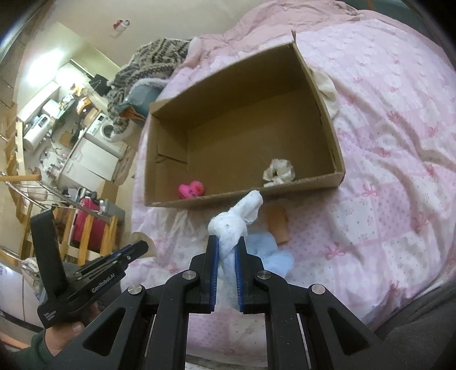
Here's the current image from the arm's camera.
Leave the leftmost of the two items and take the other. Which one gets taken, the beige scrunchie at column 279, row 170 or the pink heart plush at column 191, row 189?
the beige scrunchie
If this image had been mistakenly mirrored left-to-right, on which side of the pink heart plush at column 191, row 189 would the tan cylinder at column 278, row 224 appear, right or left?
left
